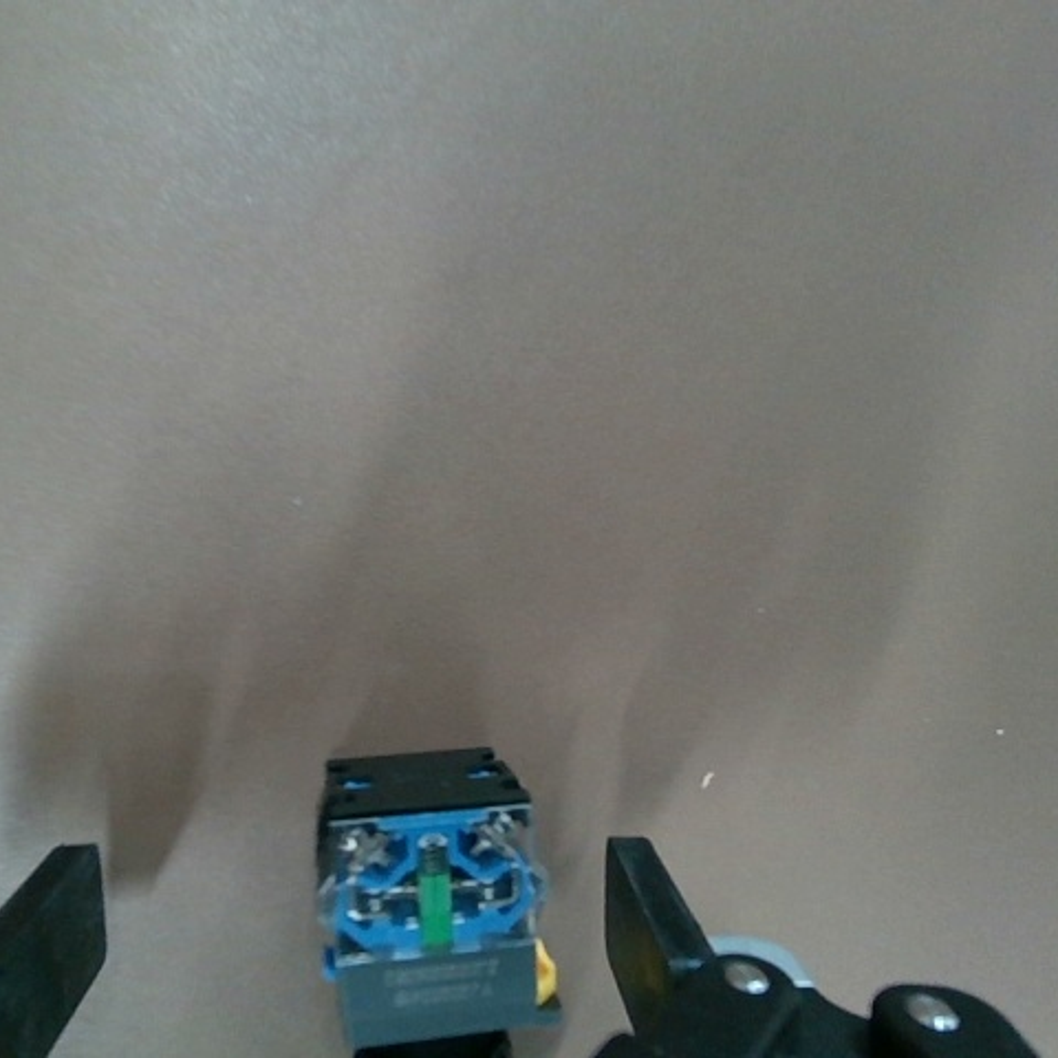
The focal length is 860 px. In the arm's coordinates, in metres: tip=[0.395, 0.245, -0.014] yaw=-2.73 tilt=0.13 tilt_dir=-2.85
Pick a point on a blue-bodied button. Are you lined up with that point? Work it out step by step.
Blue-bodied button: pixel (433, 904)
Where the gripper would land: (359, 861)
Error right in the picture ≈ 0.009 m
Error up in the picture ≈ 0.007 m (measured in the arm's xy plane; from this camera angle, the point appears below the landing spot)
Picture right, in the arm's axes = (cos(yaw), sin(yaw)) = (cos(-2.73), sin(-2.73)) = (-0.916, -0.400)
Picture up, in the arm's axes = (-sin(yaw), cos(yaw)) = (0.400, -0.916)
Move = error right · picture right + error up · picture up = 0.009 · (-0.916, -0.400) + 0.007 · (0.400, -0.916) = (-0.005, -0.010) m
Target = tip + move = (0.395, 0.245) + (-0.005, -0.010) = (0.390, 0.235) m
Distance to move = √((-0.005)² + (-0.010)²) = 0.011 m
Lined up (within 0.02 m)? 0.011 < 0.02, so yes
